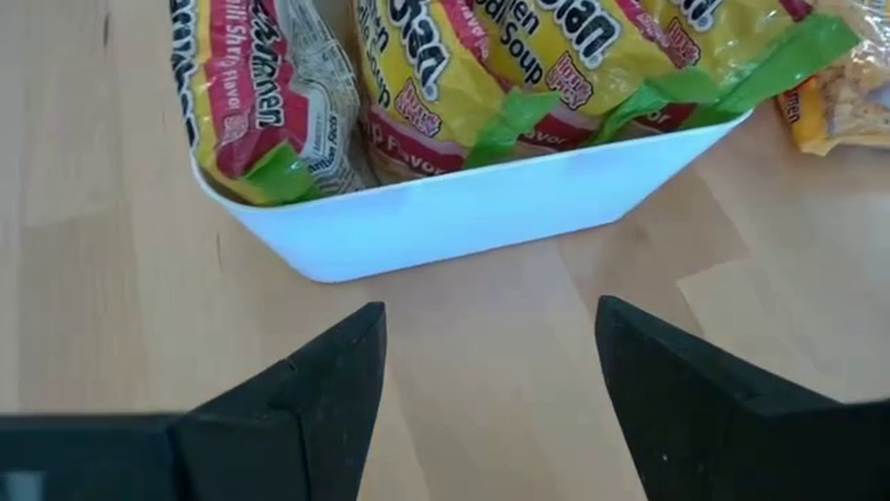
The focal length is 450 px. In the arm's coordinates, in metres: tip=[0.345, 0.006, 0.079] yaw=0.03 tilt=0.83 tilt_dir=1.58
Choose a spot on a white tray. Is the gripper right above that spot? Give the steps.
White tray: at (472, 209)
Spot straight below the gripper: (466, 391)
Gap right in the image ~ 0.000 m
Gap up in the image ~ 0.053 m
Image right, in the arm's axes = (cos(yaw), sin(yaw)) = (cos(0.03), sin(0.03)) = (1.000, 0.030)
Image up, in the arm's axes = (-sin(yaw), cos(yaw)) = (-0.030, 1.000)
Move = gap right * image right + gap up * image up = 0.000 * (1.000, 0.030) + 0.053 * (-0.030, 1.000) = (-0.002, 0.053) m
Goal = tip + move = (0.345, 0.006) + (-0.002, 0.053) = (0.343, 0.059) m
Length of the move = sqrt((-0.002)**2 + 0.053**2) = 0.053 m
Lined up (within 0.02 m)? 0.053 >= 0.02, so no
